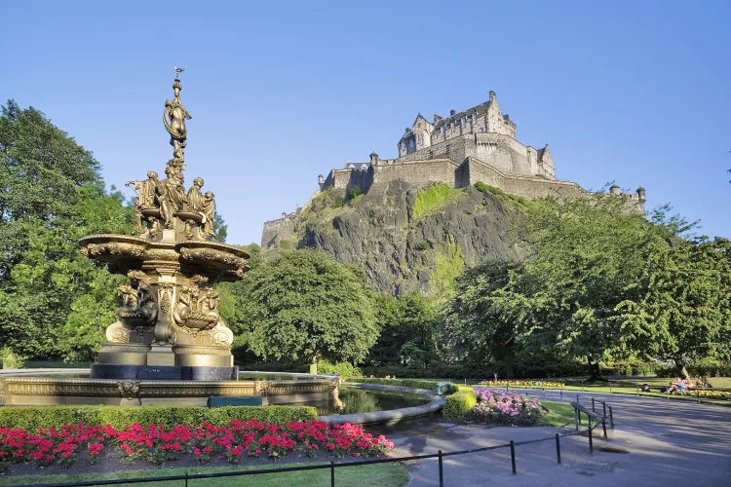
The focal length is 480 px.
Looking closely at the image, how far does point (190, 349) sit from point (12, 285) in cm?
2348

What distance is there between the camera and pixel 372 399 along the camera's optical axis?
18.6 m

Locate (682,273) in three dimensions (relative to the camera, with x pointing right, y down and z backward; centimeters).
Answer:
(1769, 166, -2705)

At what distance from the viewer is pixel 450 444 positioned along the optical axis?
10.4 metres

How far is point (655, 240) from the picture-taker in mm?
31578

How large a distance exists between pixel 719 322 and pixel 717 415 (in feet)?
41.8

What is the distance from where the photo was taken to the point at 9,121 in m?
35.4

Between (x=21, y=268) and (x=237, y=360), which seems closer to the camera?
(x=21, y=268)

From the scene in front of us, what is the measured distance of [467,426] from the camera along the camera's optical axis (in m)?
13.2

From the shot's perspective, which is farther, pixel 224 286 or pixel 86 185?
pixel 224 286

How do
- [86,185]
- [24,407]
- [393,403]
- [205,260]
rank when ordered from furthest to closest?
[86,185]
[393,403]
[205,260]
[24,407]

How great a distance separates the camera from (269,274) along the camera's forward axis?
3644 centimetres

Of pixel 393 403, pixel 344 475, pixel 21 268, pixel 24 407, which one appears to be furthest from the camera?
pixel 21 268

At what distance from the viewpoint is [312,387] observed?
1453 cm

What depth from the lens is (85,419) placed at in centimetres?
896

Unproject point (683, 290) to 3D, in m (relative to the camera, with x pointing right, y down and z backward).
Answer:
(17.80, 2.64, -27.12)

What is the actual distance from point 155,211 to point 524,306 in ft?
77.6

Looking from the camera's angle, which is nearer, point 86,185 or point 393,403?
point 393,403

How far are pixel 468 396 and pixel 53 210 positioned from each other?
31500mm

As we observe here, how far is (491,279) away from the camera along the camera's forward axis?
36938 mm

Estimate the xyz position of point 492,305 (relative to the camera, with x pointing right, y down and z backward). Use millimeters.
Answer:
(8524, 4148, -32500)

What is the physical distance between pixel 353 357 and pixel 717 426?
26.4 m

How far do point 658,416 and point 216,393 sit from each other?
1376 cm
